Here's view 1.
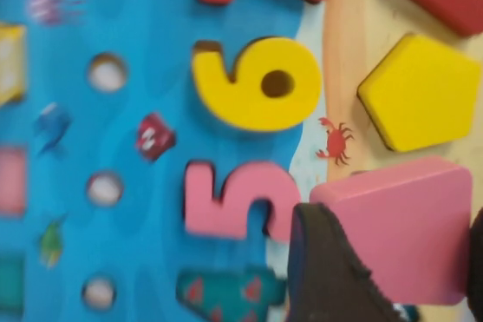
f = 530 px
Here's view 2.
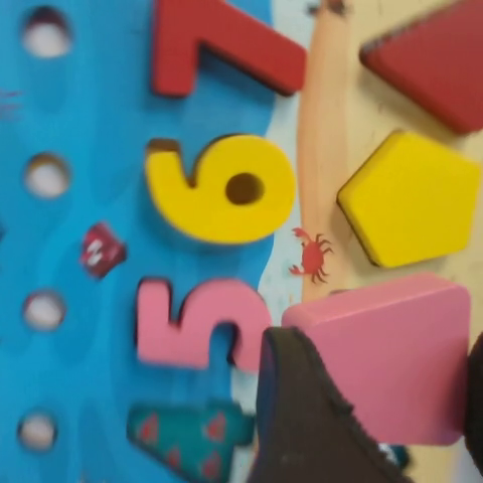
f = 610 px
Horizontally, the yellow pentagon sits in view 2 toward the right.
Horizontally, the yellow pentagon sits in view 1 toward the right.
